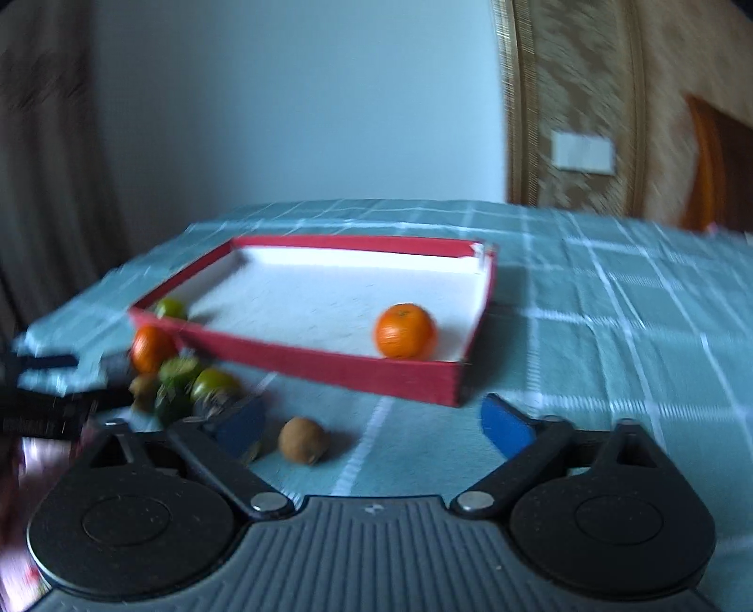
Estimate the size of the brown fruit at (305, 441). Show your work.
True span: about 2.8 cm
Opposite edges: (278, 435), (330, 447)
Apparent span = sqrt((330 - 278)^2 + (447 - 435)^2) = 53 px
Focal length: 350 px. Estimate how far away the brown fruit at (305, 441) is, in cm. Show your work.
Depth = focal length * true span / apparent span = 350 * 2.8 / 53 = 18.5 cm
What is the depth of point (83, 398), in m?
0.152
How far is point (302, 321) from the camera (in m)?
0.305
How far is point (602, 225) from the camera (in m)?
0.482
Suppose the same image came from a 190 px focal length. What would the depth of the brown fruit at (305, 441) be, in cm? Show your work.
Depth = focal length * true span / apparent span = 190 * 2.8 / 53 = 10.0 cm
